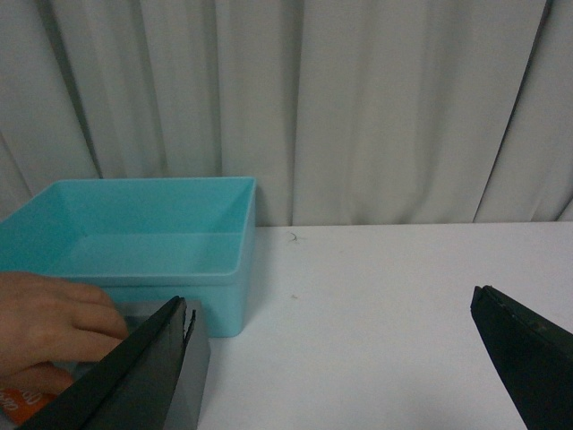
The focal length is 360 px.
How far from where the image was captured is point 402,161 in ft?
1.862

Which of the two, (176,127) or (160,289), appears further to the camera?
(176,127)

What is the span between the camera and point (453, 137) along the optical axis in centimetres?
53.2

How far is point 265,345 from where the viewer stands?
40.9 cm

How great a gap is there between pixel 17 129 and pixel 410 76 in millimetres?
569

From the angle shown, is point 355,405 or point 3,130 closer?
point 355,405

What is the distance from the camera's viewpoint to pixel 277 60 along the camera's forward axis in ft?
1.562

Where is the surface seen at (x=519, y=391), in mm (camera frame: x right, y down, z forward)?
(55, 41, 84)

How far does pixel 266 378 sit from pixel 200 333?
8.8 centimetres

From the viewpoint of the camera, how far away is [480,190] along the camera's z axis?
58.7 centimetres

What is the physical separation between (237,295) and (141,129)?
0.305m

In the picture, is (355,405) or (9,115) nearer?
(355,405)

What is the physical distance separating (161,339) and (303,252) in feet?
1.576

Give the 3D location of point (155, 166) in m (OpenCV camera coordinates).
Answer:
(-0.210, -0.085, 0.566)

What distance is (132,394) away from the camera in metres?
0.072

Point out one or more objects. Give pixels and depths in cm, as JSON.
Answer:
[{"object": "orange cylinder", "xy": [14, 403], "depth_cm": 30.8}, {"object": "blue box", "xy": [224, 301], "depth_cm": 37.8}]

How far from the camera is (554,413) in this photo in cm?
7.5

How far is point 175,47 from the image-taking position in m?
0.455
